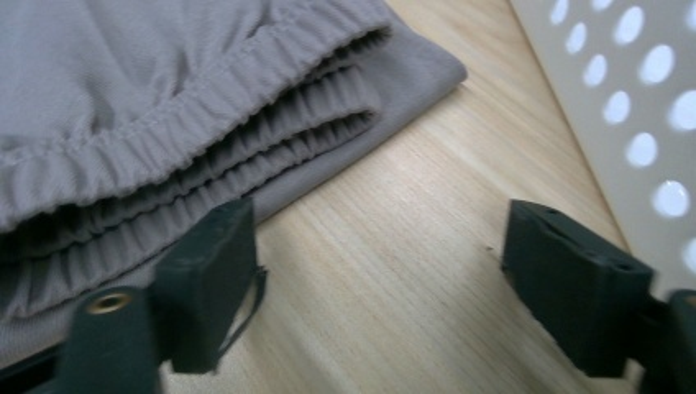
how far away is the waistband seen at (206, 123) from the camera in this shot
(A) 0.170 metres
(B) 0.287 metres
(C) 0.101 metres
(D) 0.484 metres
C
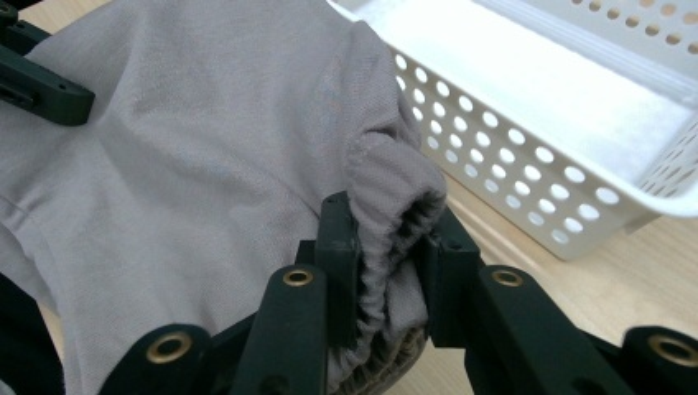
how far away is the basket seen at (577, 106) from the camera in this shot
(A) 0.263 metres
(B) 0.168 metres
A
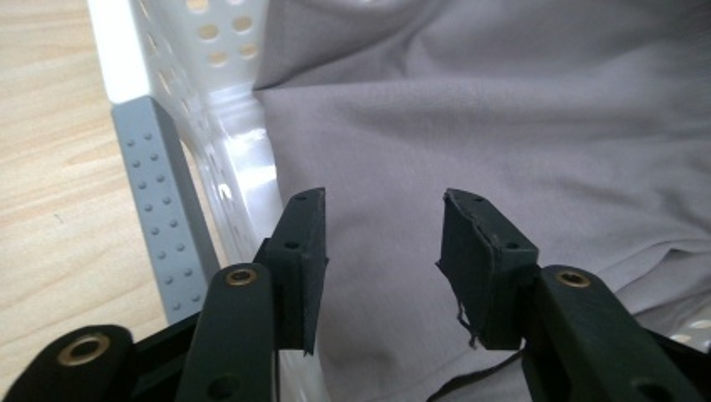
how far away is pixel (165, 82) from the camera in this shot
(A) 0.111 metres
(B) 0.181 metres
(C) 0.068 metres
A
